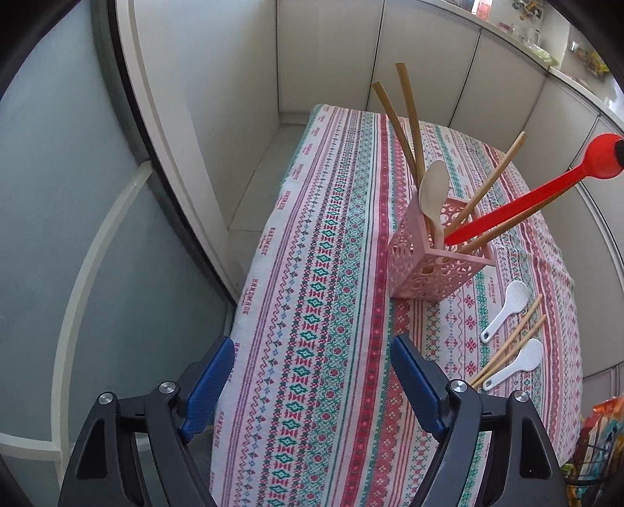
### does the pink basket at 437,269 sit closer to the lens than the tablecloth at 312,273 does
yes

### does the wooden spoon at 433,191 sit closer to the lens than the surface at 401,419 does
yes

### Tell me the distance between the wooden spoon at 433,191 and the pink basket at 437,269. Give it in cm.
6.8 centimeters

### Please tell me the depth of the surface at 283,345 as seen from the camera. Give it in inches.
9.0 inches

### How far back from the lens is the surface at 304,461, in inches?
6.9 inches

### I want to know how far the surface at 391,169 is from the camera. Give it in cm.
37.8 centimeters

